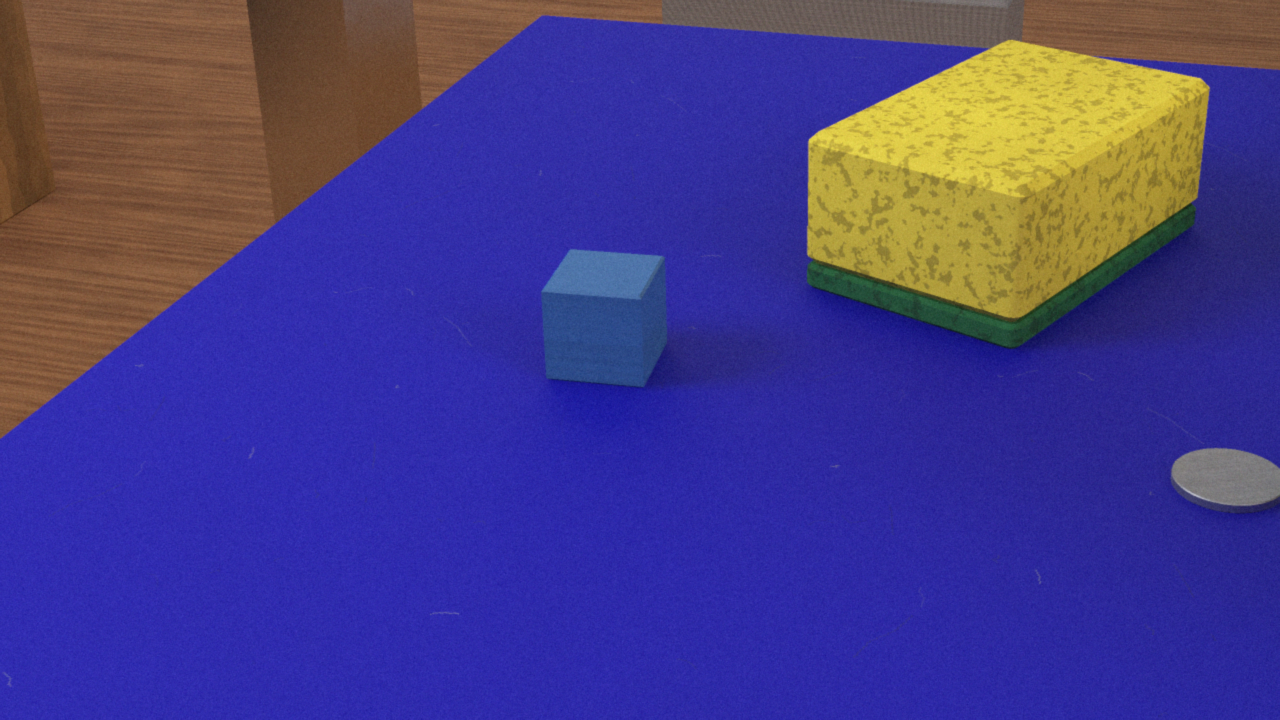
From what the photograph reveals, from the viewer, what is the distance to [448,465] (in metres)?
0.373

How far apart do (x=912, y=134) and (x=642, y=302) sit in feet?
0.256

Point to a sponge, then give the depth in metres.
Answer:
(1004,188), 0.395 metres

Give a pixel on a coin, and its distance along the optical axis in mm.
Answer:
(1227, 480), 355 mm

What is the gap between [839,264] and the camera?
1.416ft

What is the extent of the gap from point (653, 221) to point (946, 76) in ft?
0.267

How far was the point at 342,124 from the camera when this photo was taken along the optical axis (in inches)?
66.48

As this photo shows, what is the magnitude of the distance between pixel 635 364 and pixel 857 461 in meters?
0.055

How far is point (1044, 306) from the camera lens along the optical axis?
1.362ft

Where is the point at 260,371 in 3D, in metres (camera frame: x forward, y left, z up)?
(0.411, 0.083, -0.002)

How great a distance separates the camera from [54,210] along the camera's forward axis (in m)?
2.183

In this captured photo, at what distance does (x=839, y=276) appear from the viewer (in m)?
0.433

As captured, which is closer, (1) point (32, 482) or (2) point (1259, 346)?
(1) point (32, 482)

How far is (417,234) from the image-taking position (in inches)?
18.74

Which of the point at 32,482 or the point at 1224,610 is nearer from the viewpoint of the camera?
the point at 1224,610

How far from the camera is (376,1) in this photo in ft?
5.552

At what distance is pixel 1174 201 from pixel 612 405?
0.153 m

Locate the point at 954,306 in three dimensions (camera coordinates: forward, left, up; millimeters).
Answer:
(416, -69, 12)

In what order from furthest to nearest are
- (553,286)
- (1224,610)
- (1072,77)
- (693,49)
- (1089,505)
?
1. (693,49)
2. (1072,77)
3. (553,286)
4. (1089,505)
5. (1224,610)
